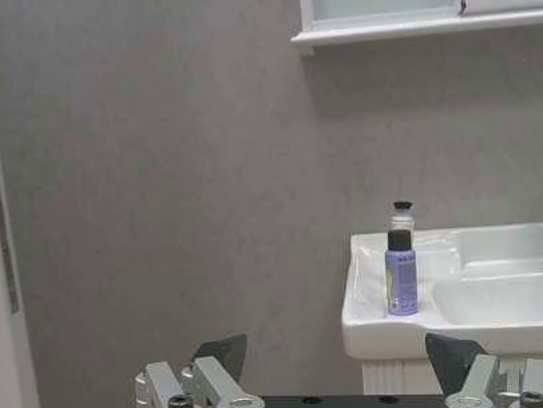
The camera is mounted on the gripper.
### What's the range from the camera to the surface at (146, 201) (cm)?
108.4 cm

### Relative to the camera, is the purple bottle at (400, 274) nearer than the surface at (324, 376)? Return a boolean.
true

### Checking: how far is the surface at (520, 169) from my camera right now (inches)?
37.8 in

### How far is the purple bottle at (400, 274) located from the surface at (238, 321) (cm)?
47.2 cm

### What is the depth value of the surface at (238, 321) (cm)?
108.1 cm

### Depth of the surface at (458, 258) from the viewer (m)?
0.950 m

